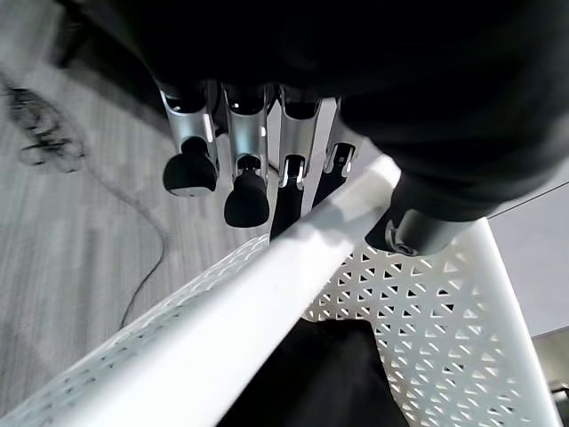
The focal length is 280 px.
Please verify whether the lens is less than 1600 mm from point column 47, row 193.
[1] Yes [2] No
1
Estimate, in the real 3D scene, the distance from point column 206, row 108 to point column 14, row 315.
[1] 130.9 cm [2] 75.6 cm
2
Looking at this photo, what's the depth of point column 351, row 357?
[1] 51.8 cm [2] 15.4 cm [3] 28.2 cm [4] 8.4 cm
2
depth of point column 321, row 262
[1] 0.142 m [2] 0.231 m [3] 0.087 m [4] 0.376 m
3
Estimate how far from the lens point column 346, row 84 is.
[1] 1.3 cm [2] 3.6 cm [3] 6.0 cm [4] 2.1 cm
3
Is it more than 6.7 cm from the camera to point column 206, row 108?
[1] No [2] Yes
2
